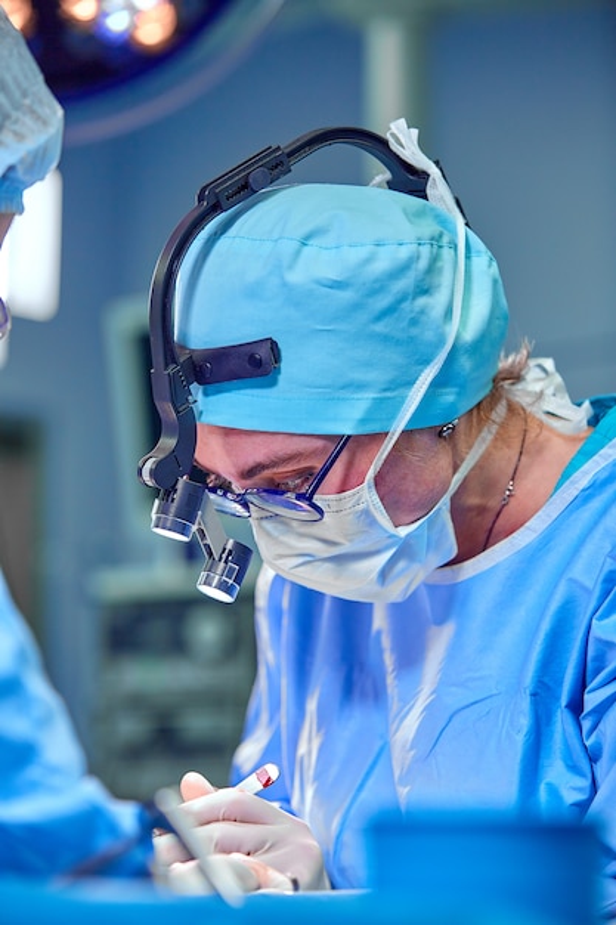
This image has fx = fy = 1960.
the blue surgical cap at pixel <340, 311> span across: 0.7 ft
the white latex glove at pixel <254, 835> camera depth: 4.1 ft
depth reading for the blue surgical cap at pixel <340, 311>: 4.3 ft
